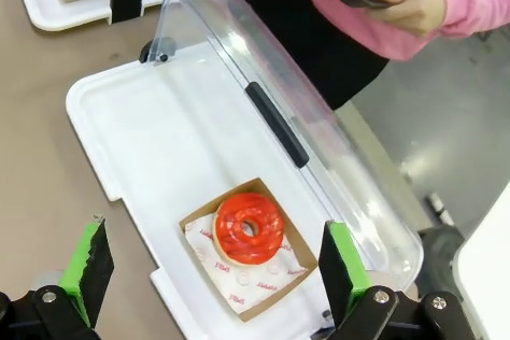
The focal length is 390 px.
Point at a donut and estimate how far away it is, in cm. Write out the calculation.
Location: (241, 246)
Edges: (248, 193), (248, 264)
Apparent span = 264 - 193 = 71 px
Physical span ≈ 9.0 cm
Depth = focal length * physical span / apparent span = 390 * 9.0 / 71 = 49.4 cm
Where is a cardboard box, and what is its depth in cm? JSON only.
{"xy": [306, 257], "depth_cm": 47.4}
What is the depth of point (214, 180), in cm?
52.1
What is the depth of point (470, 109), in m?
2.25
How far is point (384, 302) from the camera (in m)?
0.09
